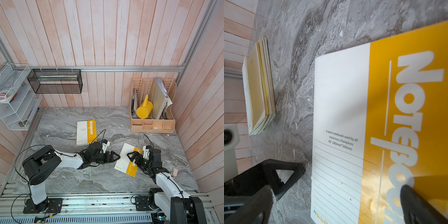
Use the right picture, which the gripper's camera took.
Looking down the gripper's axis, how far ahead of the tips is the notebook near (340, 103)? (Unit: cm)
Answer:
Looks like 7.9 centimetres.
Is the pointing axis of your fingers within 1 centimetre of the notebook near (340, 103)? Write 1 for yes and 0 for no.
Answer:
0
